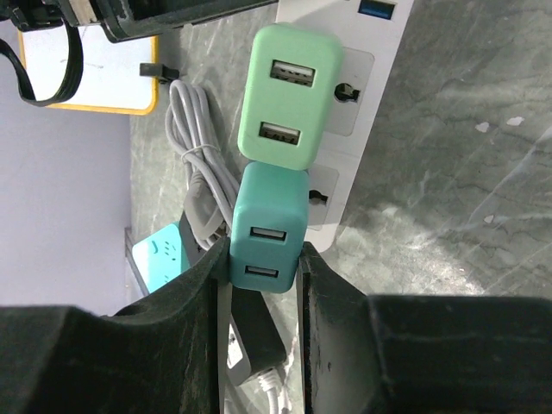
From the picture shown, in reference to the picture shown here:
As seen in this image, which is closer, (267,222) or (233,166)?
(267,222)

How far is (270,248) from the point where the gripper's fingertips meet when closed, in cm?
2.7

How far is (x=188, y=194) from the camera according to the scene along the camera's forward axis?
0.269 m

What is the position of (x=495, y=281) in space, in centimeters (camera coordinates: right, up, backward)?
(8.2, -3.0, -13.0)

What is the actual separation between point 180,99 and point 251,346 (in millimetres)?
222

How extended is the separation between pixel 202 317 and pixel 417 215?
0.108 meters

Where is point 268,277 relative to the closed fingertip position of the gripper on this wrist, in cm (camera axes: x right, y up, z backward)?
(-0.2, -1.1, 2.1)

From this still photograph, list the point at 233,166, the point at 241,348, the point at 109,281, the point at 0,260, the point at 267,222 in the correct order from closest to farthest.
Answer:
the point at 267,222 → the point at 241,348 → the point at 233,166 → the point at 0,260 → the point at 109,281

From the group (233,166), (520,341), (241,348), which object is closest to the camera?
(520,341)

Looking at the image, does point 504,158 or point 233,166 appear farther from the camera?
point 233,166

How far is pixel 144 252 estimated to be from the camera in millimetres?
402

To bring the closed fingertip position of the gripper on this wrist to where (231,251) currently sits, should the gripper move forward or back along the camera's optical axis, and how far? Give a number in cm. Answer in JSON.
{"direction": "back", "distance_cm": 2.5}

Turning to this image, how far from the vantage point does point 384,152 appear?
0.166 metres

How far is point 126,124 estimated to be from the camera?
23.67 inches

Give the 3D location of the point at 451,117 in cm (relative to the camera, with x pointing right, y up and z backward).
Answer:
(6.9, 3.6, -13.8)

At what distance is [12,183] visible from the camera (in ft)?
1.802

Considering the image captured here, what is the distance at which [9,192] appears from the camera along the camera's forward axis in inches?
21.74

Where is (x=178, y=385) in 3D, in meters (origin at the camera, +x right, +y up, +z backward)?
(-0.022, -0.038, -0.071)

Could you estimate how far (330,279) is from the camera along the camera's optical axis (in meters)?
0.096

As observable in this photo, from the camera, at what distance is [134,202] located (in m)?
0.625

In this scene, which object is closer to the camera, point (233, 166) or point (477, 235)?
point (477, 235)

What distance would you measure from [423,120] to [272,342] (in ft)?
0.626

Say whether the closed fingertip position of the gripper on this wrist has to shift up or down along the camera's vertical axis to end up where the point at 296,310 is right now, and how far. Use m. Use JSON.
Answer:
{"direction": "down", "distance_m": 0.058}

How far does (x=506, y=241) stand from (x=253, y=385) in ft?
0.859

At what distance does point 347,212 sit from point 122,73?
0.328 metres

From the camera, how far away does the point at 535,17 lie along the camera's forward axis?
0.367 ft
